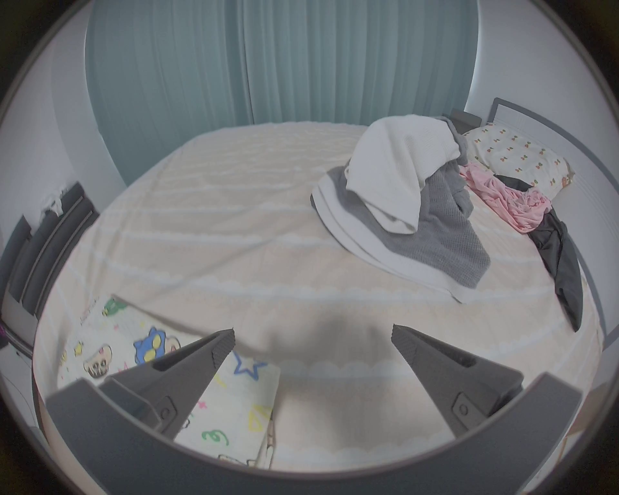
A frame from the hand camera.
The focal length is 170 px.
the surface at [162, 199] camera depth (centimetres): 33
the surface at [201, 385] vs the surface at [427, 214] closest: surface at [201, 385]
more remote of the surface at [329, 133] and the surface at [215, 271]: surface at [329, 133]
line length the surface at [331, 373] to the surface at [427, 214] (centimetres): 22
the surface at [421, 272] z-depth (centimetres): 18
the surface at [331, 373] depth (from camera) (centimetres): 13
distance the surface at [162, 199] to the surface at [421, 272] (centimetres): 55
